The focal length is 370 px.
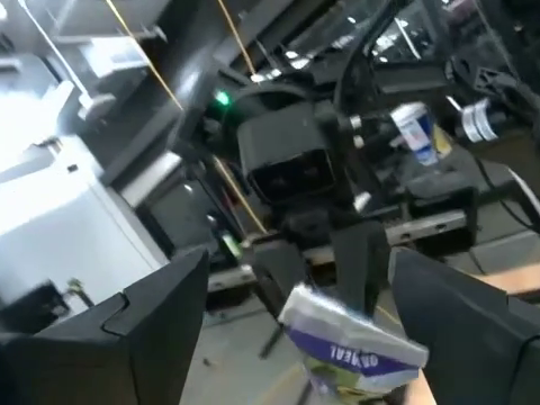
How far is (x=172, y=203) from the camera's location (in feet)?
13.71

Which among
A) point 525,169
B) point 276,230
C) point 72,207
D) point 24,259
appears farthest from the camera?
point 72,207

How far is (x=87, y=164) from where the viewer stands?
424.5 centimetres

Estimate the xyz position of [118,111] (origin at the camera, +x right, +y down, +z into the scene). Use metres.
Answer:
(-1.657, -0.991, 3.932)

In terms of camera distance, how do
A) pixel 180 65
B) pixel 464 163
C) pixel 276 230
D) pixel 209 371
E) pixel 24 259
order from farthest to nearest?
pixel 24 259 → pixel 180 65 → pixel 209 371 → pixel 464 163 → pixel 276 230

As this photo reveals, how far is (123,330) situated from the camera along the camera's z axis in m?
0.06

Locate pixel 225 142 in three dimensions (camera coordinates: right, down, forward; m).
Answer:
(-0.031, -0.041, 0.250)

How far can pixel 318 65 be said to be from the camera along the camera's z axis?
0.29 m

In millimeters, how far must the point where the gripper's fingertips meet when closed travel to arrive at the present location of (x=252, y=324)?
3555

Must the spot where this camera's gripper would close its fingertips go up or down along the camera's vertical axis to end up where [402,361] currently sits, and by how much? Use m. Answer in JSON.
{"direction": "down", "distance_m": 0.020}

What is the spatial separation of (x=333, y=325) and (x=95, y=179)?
4667 millimetres

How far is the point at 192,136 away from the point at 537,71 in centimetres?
313.0

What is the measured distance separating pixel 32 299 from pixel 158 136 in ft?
6.38

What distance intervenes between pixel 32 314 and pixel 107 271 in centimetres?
118.7

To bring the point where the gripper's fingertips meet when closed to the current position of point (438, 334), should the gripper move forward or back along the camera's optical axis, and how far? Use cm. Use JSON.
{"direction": "back", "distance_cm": 2.7}

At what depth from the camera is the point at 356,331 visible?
0.09 m

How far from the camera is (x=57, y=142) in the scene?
13.519 ft

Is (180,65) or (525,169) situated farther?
(180,65)

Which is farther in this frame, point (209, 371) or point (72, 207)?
point (72, 207)

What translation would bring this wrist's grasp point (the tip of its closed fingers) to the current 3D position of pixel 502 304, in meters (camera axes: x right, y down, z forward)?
(0.039, 0.000, -0.037)

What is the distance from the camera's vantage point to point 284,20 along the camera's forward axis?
2.87 metres

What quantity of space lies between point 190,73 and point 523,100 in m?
3.28

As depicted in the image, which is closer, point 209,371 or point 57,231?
point 209,371

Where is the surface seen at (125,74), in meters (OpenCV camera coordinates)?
(-1.380, -1.217, 3.429)

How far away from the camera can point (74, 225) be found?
399.1 cm

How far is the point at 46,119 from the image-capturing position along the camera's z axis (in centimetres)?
371.3

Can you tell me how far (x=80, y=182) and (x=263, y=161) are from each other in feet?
14.85
